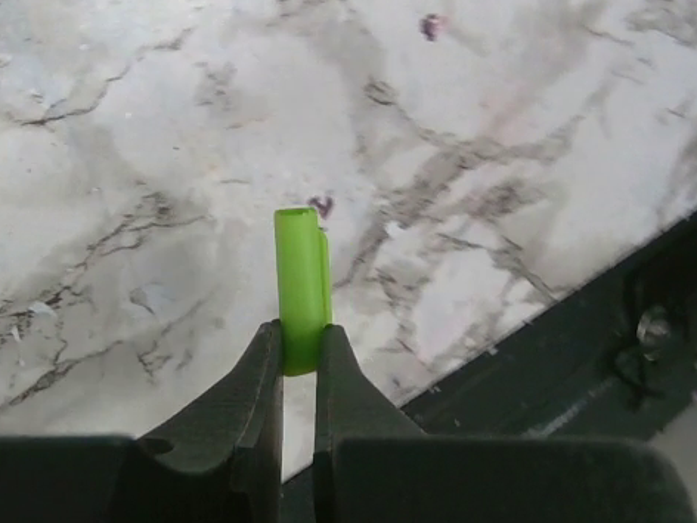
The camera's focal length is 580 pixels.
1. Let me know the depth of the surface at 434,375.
I'd estimate 25.0 cm.
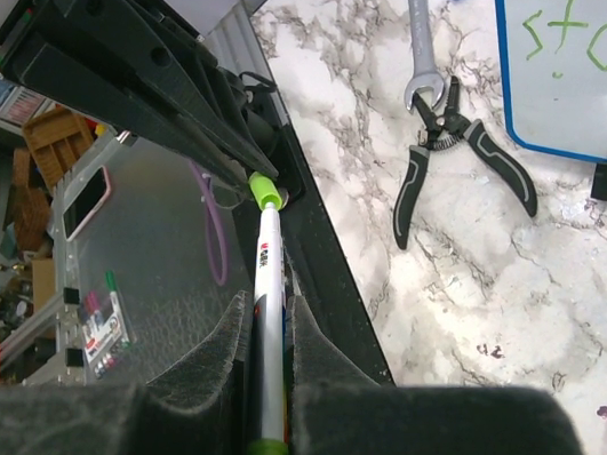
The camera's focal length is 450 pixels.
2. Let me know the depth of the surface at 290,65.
I'd estimate 60.9 cm.
